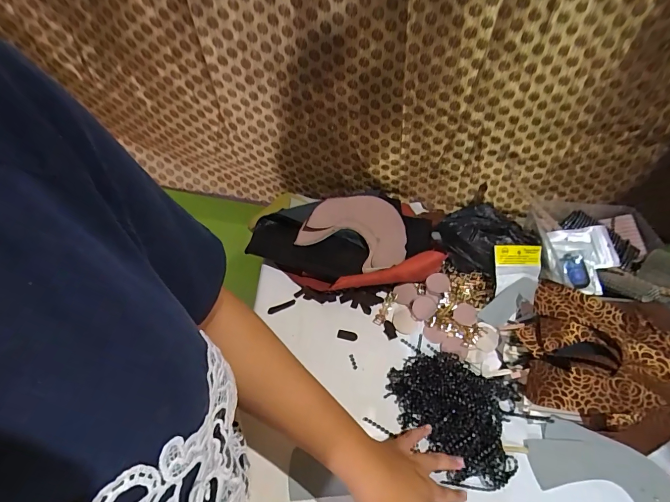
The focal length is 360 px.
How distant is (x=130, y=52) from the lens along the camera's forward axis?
57.0 centimetres

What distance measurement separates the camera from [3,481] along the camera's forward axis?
0.399ft

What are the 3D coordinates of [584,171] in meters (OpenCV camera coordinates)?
(0.421, -0.135, 0.615)

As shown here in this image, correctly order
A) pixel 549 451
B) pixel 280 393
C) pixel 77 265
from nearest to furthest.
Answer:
1. pixel 77 265
2. pixel 280 393
3. pixel 549 451

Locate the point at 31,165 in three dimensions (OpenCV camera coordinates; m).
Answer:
(-0.124, -0.035, 0.149)

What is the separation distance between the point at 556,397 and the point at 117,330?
47.6 centimetres

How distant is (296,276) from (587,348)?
397 millimetres

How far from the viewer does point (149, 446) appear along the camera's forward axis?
0.536 feet

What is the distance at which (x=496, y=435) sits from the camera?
0.426m

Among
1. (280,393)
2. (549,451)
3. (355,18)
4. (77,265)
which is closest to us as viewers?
(77,265)

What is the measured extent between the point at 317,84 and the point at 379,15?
0.137 metres

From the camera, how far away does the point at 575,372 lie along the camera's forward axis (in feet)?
1.407

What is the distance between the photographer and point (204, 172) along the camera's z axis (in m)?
0.780

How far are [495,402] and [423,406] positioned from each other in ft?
0.291

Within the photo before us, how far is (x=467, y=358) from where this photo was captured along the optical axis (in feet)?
1.642

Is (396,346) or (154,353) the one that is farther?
(396,346)

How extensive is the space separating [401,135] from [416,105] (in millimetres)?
61

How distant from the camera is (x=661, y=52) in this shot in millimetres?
466

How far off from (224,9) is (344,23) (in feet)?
0.553

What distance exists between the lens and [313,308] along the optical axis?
1.782 feet

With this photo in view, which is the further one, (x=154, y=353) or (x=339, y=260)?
(x=339, y=260)

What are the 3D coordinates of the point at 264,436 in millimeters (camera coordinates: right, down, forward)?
(-80, 212, 414)
